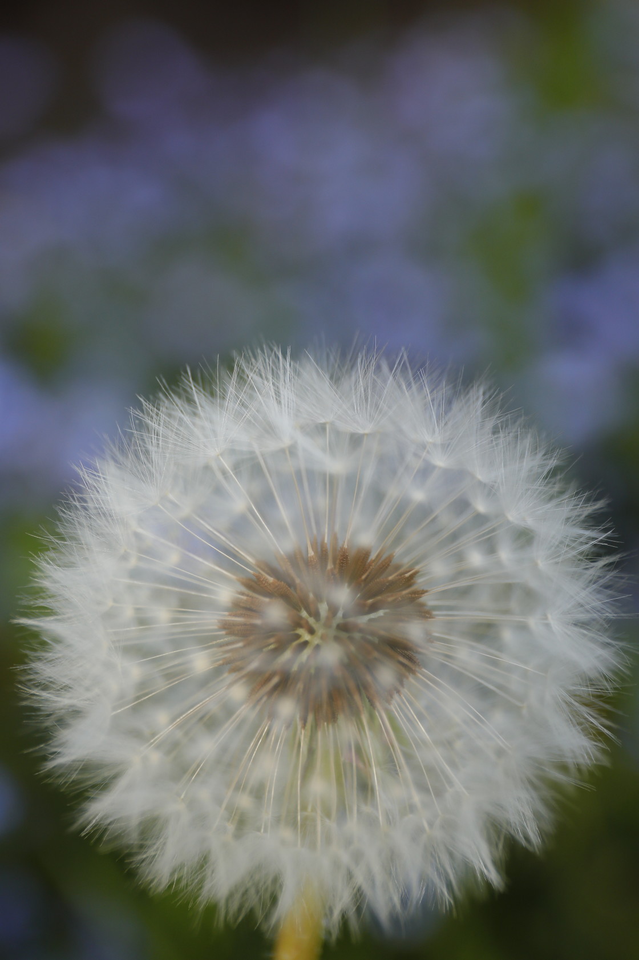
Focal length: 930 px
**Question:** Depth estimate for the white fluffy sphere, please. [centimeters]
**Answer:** Approximately 7.0 cm

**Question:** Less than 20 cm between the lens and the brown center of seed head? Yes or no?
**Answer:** Yes

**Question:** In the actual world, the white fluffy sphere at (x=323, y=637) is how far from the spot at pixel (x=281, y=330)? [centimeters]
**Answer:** Approximately 4.1 cm

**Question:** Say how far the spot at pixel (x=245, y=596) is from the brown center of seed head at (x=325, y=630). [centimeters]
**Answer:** Approximately 0.7 cm

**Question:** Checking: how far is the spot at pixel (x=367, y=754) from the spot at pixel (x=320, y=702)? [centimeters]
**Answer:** Approximately 0.6 cm

